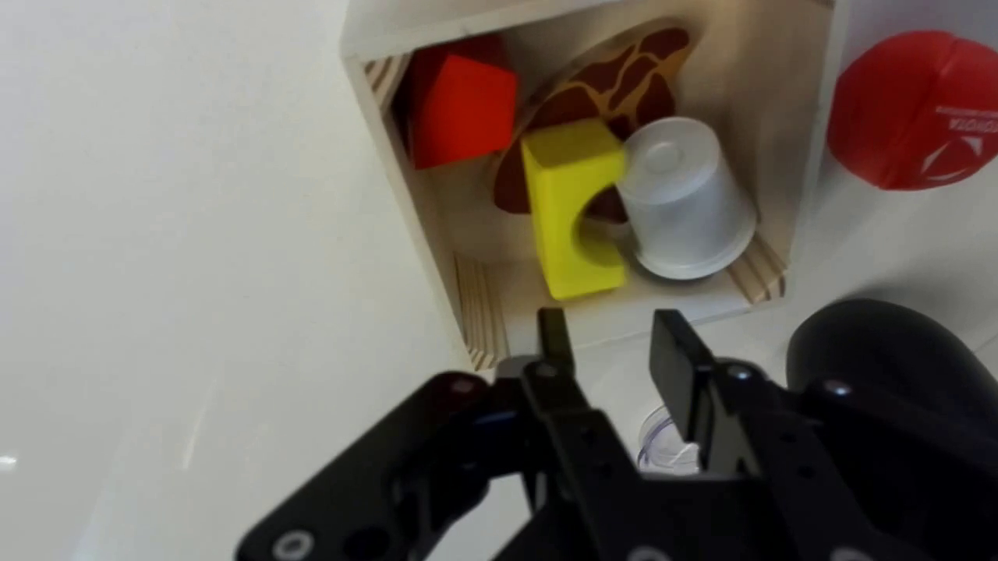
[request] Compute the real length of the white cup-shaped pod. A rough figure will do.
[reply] 6 cm
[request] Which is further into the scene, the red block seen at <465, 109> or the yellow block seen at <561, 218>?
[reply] the yellow block
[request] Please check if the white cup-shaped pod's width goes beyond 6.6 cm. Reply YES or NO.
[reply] NO
